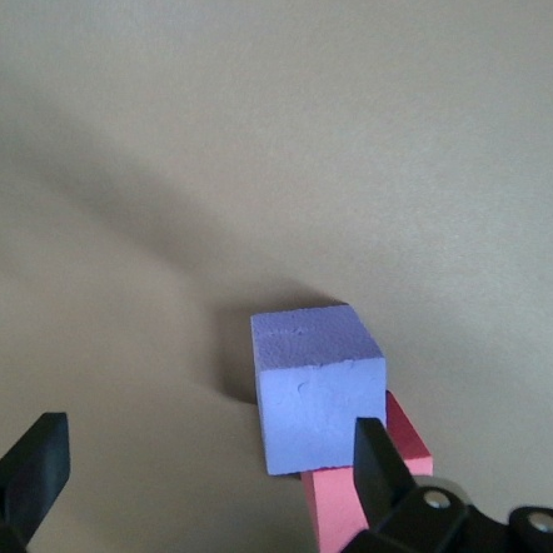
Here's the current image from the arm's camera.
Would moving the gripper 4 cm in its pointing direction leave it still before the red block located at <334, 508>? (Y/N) Y
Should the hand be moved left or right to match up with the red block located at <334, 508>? right
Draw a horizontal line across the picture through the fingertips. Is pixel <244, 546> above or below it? below
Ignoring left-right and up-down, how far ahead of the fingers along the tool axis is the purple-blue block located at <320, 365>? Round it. approx. 5 cm
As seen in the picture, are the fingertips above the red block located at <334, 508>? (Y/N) Y
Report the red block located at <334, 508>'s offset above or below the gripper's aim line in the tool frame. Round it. down: 7 cm
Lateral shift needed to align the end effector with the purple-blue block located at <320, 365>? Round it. right: 5 cm
